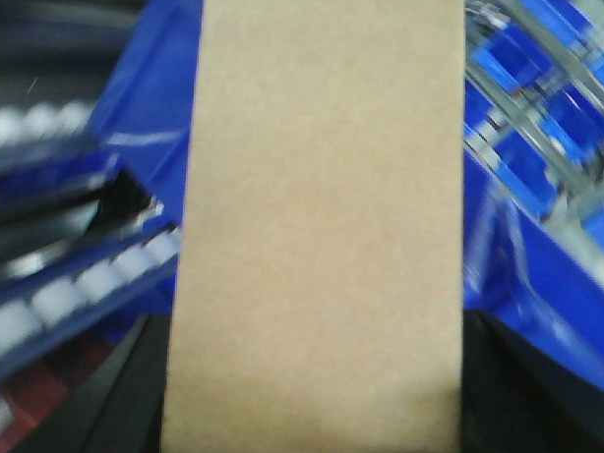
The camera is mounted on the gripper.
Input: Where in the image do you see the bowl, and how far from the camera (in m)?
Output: I can't see the bowl here.
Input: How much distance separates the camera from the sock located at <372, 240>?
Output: This photo doesn't show any sock.
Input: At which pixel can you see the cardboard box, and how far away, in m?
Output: <316, 228>, 0.093 m
